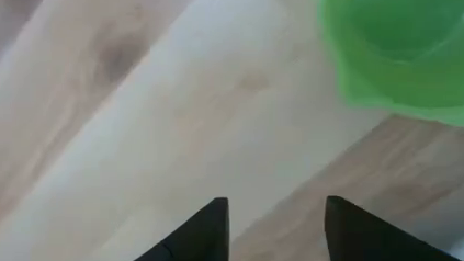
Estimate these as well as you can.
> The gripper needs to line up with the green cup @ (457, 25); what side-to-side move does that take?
70 millimeters to the right, approximately.
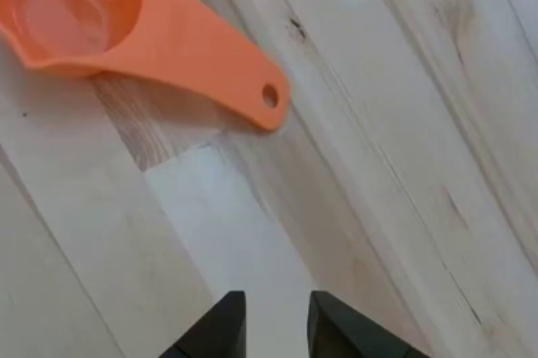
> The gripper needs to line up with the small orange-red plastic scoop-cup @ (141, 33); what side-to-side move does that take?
48 millimeters to the left, approximately.
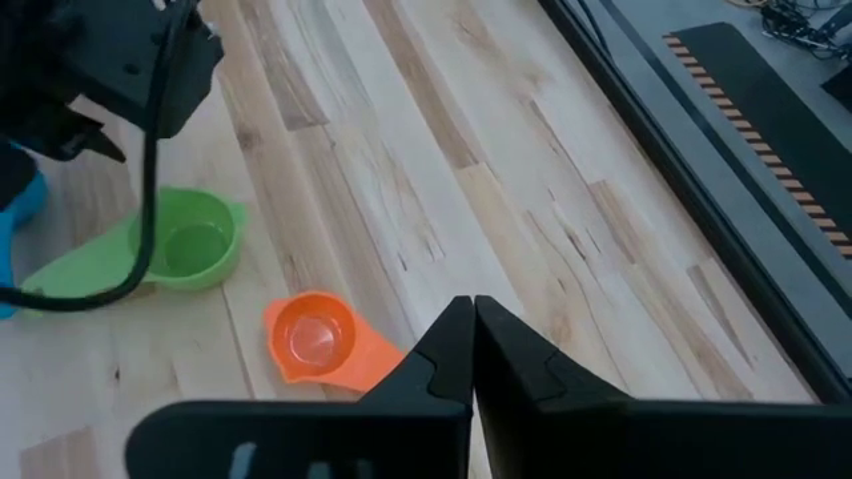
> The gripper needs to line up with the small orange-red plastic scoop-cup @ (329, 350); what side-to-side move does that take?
86 millimeters to the left, approximately.
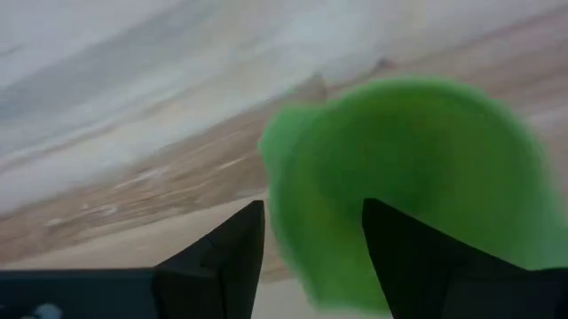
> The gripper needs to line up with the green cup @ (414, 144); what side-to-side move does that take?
40 millimeters to the right, approximately.
